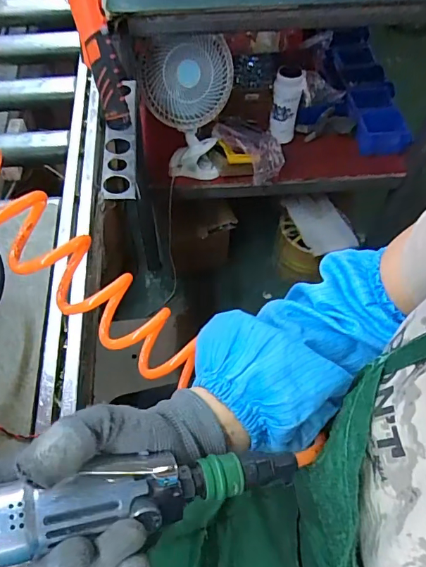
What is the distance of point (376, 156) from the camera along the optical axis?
1227 millimetres

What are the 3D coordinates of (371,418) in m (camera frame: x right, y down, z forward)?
(0.088, 0.077, 0.240)

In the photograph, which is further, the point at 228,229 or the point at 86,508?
the point at 228,229

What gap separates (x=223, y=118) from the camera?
1.235 meters

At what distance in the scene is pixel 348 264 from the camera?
0.339 meters

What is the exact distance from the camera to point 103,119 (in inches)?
28.93

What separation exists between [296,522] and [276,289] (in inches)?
42.93

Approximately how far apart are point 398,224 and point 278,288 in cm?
39.2

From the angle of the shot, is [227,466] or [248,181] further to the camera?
[248,181]

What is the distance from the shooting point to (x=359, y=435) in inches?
9.46

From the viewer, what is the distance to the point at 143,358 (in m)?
0.364

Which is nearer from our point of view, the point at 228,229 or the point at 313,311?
the point at 313,311

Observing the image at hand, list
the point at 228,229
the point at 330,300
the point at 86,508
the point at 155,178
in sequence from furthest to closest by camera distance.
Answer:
the point at 228,229, the point at 155,178, the point at 330,300, the point at 86,508

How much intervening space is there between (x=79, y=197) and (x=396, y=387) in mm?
514

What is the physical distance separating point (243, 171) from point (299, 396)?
0.961 metres

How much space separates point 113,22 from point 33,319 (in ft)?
2.115

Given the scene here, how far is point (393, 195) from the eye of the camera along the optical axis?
1293mm

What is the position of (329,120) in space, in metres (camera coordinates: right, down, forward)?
(0.312, -0.426, 1.269)

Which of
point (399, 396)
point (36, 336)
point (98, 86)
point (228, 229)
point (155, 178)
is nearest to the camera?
point (399, 396)

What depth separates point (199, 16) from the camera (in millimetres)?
874

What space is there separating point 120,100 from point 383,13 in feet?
1.809

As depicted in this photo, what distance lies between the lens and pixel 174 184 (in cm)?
118.8

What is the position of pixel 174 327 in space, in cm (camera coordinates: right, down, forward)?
(-10.7, 13.1, 119.7)
